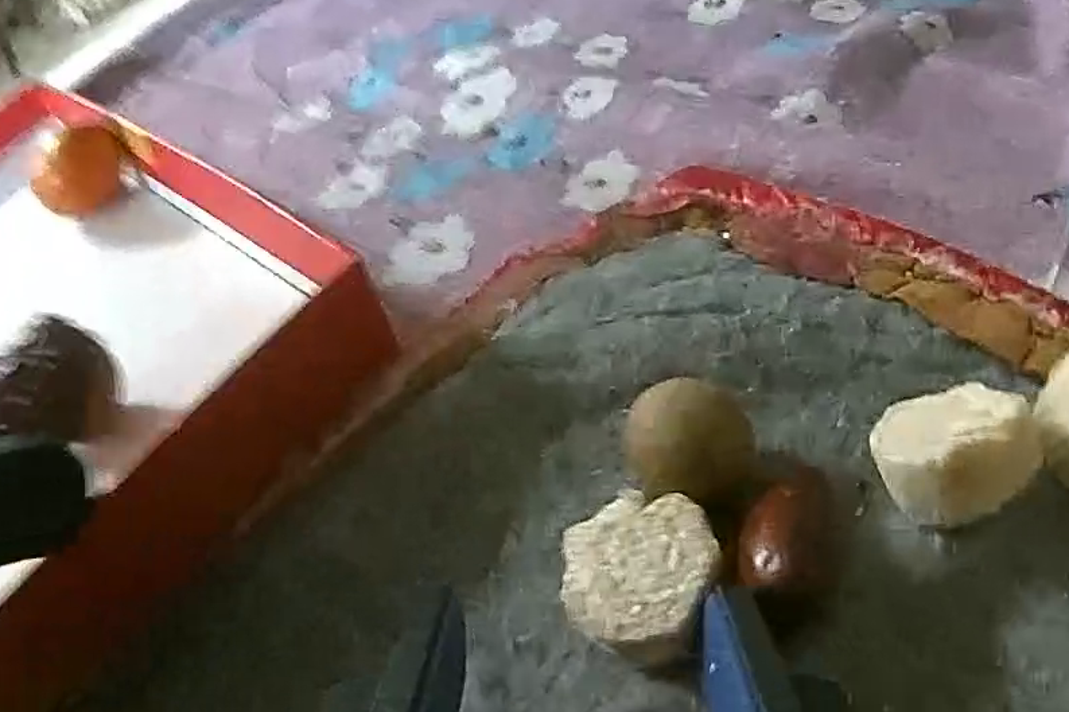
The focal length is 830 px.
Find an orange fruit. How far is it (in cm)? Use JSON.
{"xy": [84, 163], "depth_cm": 23.3}
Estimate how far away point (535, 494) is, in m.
0.154
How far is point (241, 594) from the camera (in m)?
0.152
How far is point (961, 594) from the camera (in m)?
0.126
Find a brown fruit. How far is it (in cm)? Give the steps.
Position in the image: (690, 438)
Endpoints: (622, 442), (753, 442)
Size in pixels = 753 - 622 = 131 px
Actual size ≈ 2.2 cm
Depth = focal length * actual size / size in pixels = 830 * 2.2 / 131 = 13.9 cm
